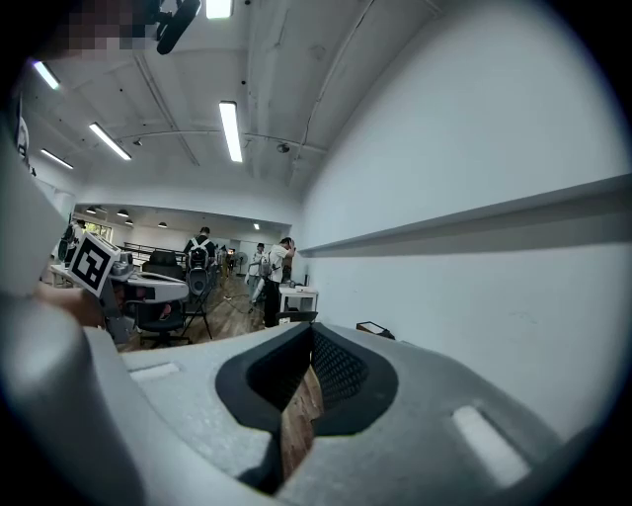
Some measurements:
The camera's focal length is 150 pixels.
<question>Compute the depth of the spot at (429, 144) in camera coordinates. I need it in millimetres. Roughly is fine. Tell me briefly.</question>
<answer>585 mm, roughly.</answer>
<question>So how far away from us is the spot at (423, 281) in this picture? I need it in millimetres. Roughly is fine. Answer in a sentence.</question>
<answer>It's about 773 mm away.</answer>
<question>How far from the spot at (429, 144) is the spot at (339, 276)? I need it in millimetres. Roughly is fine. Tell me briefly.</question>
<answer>~1508 mm</answer>
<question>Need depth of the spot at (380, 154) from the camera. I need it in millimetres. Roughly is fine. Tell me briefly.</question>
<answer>978 mm, roughly.</answer>
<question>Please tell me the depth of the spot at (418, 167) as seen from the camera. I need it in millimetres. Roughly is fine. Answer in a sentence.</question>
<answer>I'd say 670 mm.</answer>
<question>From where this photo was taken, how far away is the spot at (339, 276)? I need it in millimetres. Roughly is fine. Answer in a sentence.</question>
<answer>It's 1779 mm away.</answer>
